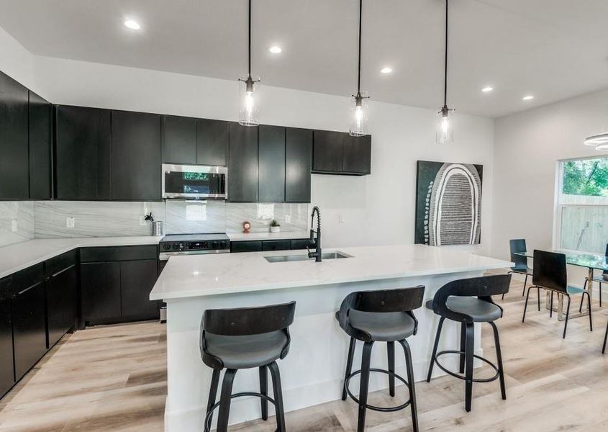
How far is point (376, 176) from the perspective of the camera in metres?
4.98

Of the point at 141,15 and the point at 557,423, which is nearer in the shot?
the point at 557,423

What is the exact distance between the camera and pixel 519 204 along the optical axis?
538 cm

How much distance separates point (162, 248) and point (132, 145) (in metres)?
1.19

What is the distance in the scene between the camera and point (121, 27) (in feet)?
9.25

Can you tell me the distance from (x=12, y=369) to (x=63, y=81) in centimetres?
298

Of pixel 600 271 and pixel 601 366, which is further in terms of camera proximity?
pixel 600 271

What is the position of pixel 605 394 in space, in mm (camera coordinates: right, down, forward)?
(2171, 1282, 2275)

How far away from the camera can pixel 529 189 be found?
17.1 feet

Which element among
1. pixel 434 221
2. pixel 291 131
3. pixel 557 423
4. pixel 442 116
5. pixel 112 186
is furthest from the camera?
pixel 434 221

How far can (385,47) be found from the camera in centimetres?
316

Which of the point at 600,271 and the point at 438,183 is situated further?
the point at 438,183

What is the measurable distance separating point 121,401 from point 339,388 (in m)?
1.48

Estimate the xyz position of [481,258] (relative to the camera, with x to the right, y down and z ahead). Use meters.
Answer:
(1.43, 0.34, 2.54)

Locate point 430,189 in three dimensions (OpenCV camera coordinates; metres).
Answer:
(2.14, -0.44, 5.33)

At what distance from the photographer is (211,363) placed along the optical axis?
4.93 ft

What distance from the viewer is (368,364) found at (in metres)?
1.82

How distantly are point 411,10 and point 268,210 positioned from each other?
276cm

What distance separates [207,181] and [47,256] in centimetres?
167

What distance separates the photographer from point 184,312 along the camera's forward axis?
1825 millimetres

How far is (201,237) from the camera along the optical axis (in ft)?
11.9

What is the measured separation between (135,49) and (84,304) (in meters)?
2.66

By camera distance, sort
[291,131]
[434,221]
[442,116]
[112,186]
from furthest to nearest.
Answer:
[434,221] → [291,131] → [112,186] → [442,116]
